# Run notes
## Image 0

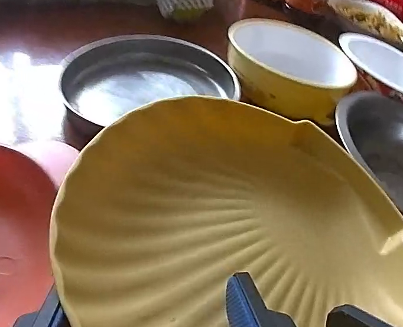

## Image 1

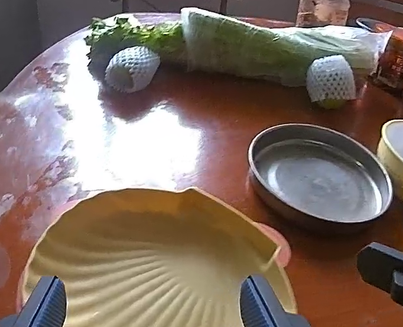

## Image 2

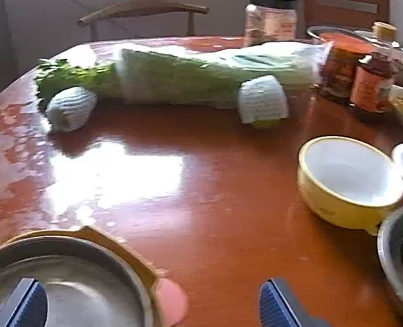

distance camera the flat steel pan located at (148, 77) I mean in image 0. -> 303 mm
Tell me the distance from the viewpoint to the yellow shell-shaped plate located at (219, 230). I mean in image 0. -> 150 mm
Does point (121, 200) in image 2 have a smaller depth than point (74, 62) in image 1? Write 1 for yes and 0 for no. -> 1
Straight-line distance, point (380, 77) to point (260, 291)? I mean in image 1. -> 550 mm
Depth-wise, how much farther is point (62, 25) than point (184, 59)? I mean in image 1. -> 830 mm
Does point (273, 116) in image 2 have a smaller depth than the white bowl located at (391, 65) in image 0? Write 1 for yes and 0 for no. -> 0
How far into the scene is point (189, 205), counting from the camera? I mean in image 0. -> 153 mm
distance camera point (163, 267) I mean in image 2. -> 291 mm
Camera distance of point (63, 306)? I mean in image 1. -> 113 mm
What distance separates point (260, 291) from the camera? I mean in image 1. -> 109 mm
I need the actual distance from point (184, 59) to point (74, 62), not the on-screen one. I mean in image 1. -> 169 mm
